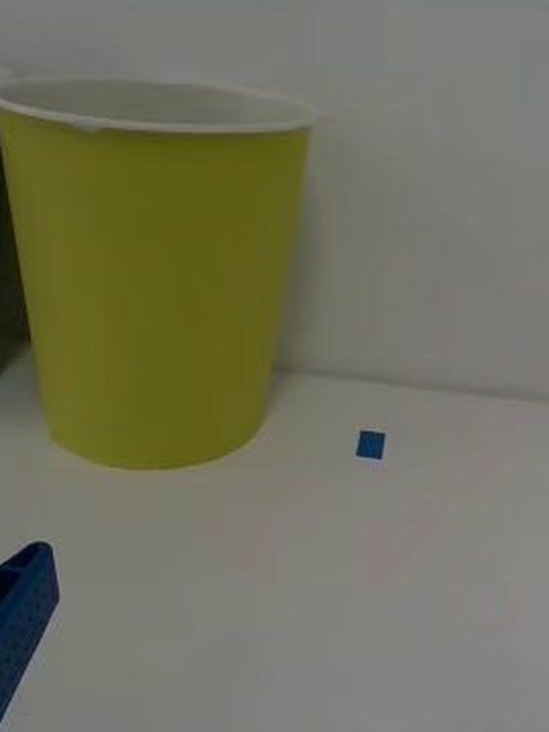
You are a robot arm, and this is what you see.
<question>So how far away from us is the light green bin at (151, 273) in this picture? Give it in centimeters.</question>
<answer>47.1</answer>
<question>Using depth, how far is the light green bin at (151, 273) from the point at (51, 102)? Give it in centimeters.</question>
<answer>18.0</answer>
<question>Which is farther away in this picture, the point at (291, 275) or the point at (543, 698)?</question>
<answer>point at (291, 275)</answer>
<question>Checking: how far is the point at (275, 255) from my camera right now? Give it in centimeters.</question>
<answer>50.1</answer>
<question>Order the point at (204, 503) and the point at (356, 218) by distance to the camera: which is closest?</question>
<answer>point at (204, 503)</answer>
